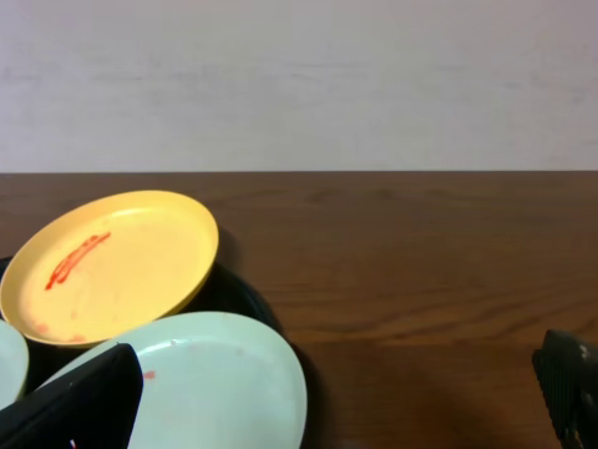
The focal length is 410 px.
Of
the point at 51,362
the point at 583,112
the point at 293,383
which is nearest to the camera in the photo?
the point at 293,383

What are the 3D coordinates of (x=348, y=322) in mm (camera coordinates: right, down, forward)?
(43, 85, 350)

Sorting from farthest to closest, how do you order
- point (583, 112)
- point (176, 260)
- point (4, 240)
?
point (583, 112) → point (4, 240) → point (176, 260)

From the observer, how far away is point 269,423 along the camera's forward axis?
0.248 meters

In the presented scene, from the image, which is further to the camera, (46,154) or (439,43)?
(46,154)

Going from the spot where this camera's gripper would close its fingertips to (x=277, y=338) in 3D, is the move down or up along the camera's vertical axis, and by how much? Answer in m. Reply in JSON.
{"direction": "down", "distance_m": 0.042}

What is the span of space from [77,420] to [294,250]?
1.223 feet

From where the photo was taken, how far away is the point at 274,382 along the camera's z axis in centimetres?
26.2

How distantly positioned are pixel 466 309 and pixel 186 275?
0.250m

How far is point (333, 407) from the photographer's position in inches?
11.08

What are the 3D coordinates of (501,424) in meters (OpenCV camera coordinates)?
(0.136, 0.134, 0.261)

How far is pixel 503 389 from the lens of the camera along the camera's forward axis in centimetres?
28.3

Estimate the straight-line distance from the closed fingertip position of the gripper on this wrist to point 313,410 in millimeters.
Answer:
208

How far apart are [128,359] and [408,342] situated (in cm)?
27.3

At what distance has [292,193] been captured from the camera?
56.6cm

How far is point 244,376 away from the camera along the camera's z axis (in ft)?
0.900

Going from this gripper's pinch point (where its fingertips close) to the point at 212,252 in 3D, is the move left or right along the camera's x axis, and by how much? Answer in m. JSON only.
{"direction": "left", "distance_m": 0.081}

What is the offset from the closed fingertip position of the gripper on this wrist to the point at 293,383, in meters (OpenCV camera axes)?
(-0.010, 0.064, 0.156)

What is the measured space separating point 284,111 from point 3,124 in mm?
402

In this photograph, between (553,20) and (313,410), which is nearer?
(313,410)

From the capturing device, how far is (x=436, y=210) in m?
0.515

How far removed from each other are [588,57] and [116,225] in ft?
2.088

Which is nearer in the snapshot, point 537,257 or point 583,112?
point 537,257

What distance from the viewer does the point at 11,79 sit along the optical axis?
567 millimetres

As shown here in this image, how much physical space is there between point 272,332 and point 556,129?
0.550m

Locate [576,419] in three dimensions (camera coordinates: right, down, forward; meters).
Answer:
(0.057, 0.040, 0.079)

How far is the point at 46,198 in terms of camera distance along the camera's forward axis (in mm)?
566
